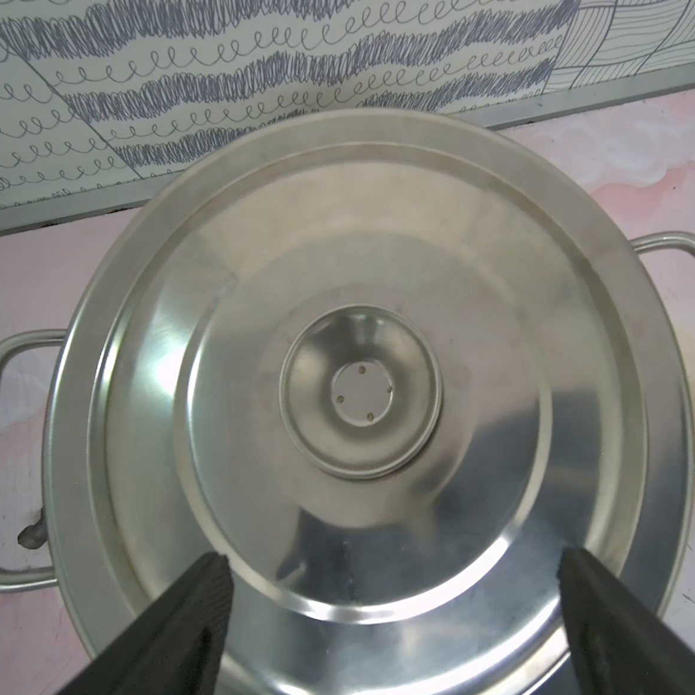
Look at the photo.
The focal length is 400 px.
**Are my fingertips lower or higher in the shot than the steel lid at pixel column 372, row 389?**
Lower.

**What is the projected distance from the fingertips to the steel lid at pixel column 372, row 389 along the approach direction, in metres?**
0.068 m.

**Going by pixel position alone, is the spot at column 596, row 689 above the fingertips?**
No.

